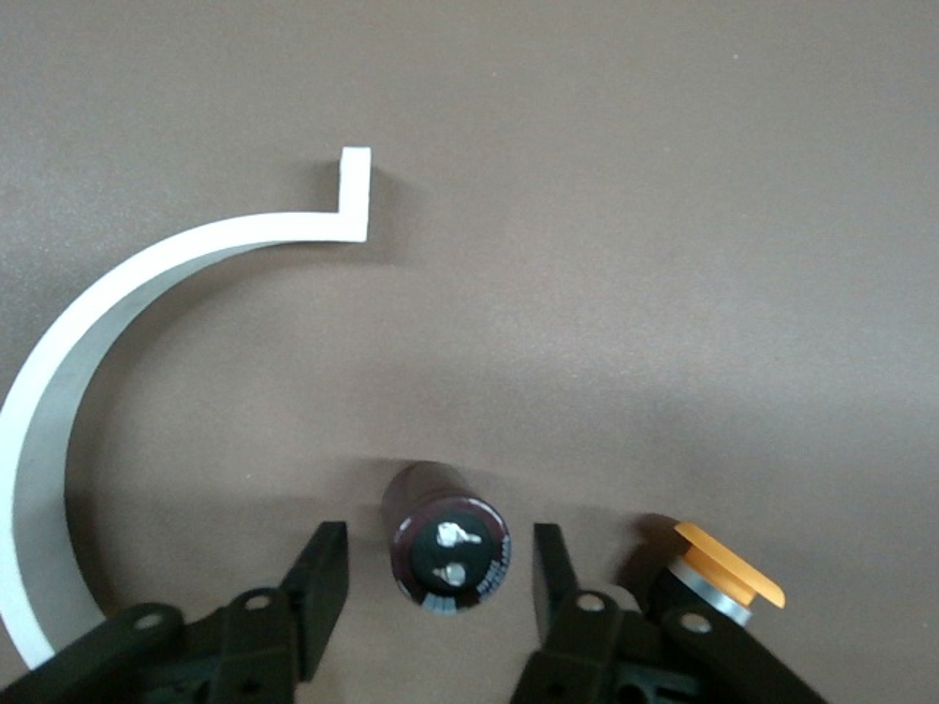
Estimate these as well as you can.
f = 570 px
the white curved strip left/right of gripper: left
the capacitor at 451,543 relative to gripper: right 1 centimetre / up 2 centimetres / back 3 centimetres
